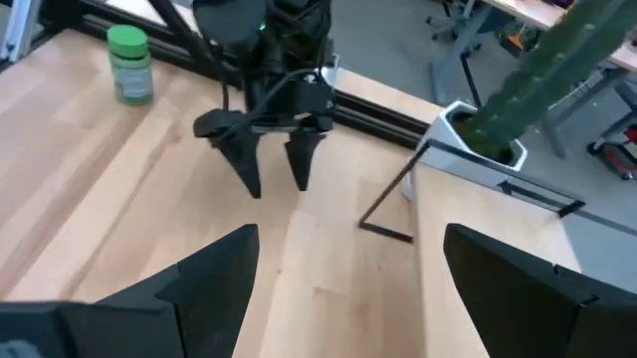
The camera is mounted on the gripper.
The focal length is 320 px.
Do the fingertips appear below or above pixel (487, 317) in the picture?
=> In the picture, the fingertips are above pixel (487, 317).
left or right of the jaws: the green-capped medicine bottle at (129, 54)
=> For the green-capped medicine bottle at (129, 54), it's left.
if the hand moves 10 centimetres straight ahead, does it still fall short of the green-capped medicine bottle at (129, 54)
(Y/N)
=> Y
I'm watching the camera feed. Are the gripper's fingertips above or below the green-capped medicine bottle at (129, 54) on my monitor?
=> In the image, the gripper's fingertips are below the green-capped medicine bottle at (129, 54).
